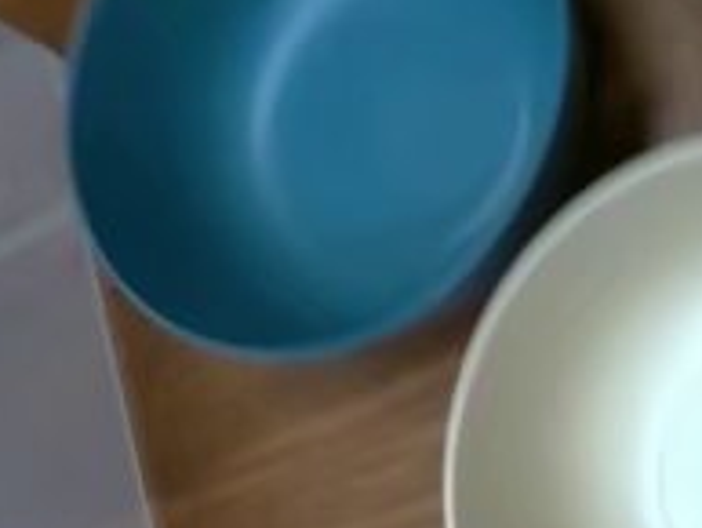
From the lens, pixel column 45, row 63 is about 47.8 cm away.
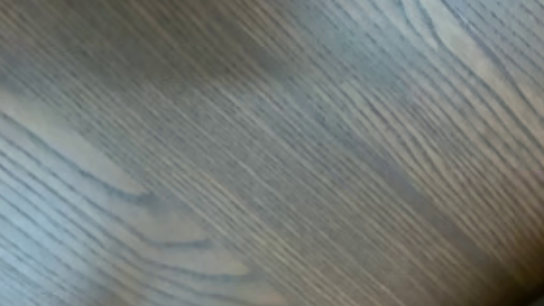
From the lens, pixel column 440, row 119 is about 30.6 cm away.
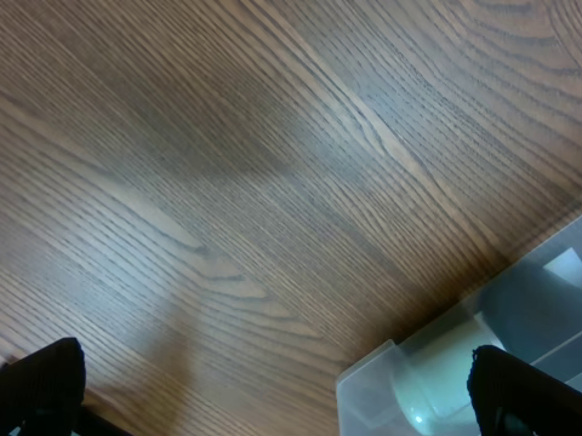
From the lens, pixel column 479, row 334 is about 29.9 cm away.
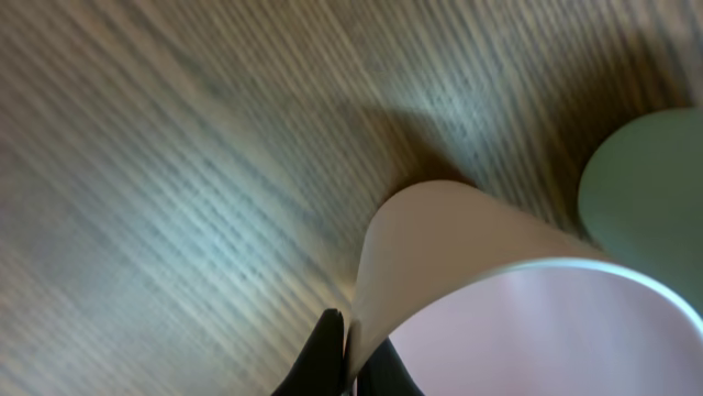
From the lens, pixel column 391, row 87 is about 13.0 cm away.
